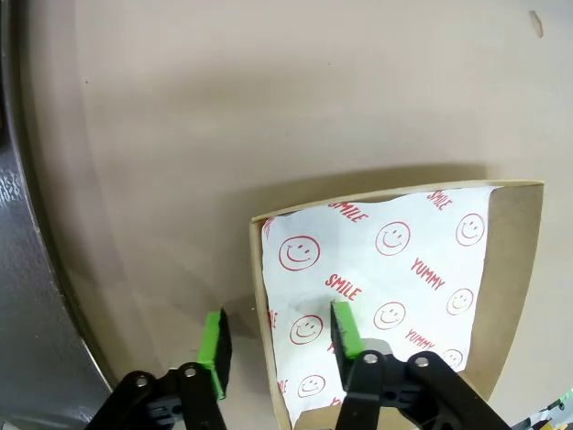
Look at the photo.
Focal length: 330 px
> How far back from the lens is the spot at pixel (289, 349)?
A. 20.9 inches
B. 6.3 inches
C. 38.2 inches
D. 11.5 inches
B. 6.3 inches
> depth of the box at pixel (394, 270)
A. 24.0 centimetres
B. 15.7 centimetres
B. 15.7 centimetres
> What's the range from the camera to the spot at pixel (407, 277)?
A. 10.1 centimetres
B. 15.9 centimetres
B. 15.9 centimetres
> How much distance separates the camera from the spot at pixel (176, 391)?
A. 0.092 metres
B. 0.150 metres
A. 0.092 metres
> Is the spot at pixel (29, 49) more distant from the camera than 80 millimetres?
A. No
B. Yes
B. Yes
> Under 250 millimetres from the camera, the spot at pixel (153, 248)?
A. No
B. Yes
B. Yes
